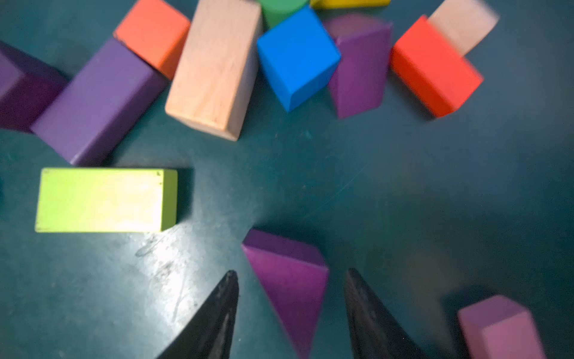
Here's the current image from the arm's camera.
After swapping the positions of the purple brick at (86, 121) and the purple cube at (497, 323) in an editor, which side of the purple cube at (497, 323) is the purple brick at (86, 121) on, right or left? right
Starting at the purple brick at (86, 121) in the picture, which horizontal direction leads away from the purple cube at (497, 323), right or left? left
